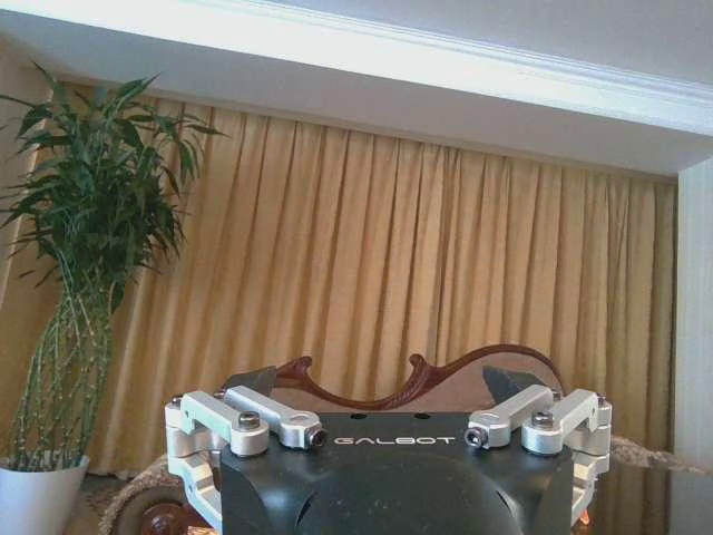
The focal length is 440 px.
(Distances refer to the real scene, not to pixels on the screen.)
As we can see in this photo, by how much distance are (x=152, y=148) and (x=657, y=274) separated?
10.551 feet

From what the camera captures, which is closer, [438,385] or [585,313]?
[438,385]

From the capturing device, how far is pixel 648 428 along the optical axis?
9.287 ft

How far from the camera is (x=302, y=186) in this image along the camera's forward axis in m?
2.795

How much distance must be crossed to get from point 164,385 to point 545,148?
267.2cm

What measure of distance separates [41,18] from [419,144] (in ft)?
6.853

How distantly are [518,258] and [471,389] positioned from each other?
1.134 meters

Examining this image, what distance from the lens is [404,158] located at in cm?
289.1

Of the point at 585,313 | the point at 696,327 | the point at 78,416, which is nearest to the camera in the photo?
the point at 78,416

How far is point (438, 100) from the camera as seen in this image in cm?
226.4

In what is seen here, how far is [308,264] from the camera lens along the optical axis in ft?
8.986

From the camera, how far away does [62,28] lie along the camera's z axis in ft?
6.728

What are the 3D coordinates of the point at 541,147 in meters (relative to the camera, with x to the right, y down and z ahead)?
(1.114, -0.761, 2.654)

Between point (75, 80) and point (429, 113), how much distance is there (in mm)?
2068

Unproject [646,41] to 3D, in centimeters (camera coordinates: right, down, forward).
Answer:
(129.7, -104.1, 196.1)

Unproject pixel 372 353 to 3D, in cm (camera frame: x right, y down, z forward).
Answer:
(8.9, 49.9, 272.1)

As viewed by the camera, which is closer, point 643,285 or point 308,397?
point 308,397

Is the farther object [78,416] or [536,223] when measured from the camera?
[536,223]

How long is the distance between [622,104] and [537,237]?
98.1 cm

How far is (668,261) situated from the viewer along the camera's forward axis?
2994mm

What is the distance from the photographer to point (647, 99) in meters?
2.216

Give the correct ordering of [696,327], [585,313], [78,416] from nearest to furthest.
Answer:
[78,416] < [696,327] < [585,313]

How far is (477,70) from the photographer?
2.140 metres
